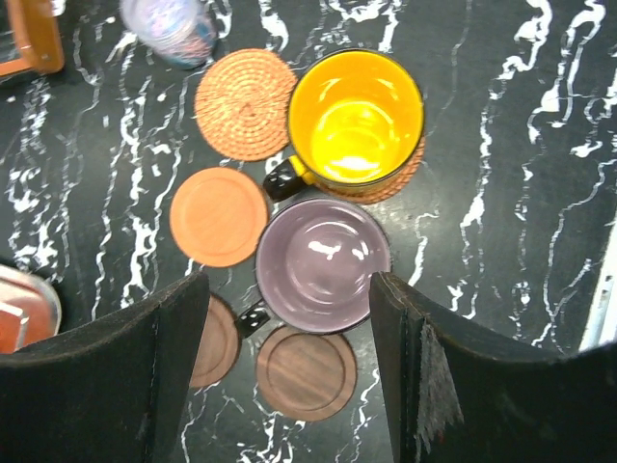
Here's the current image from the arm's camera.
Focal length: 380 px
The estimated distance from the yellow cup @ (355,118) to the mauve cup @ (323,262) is 12.9 cm.
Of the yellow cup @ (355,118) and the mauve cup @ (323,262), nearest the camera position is the mauve cup.
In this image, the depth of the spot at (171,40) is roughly 30.0 cm.
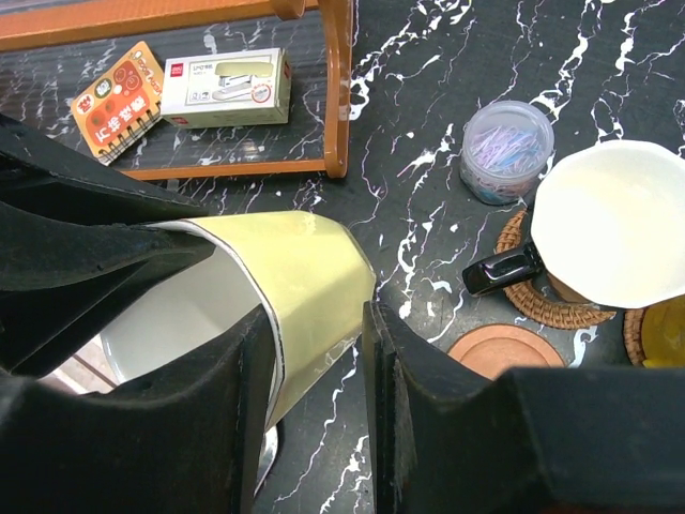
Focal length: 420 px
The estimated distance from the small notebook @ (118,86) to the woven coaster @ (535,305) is 43.3 cm.
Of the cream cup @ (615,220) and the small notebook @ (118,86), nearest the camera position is the cream cup.
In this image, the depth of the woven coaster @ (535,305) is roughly 30.9 cm.
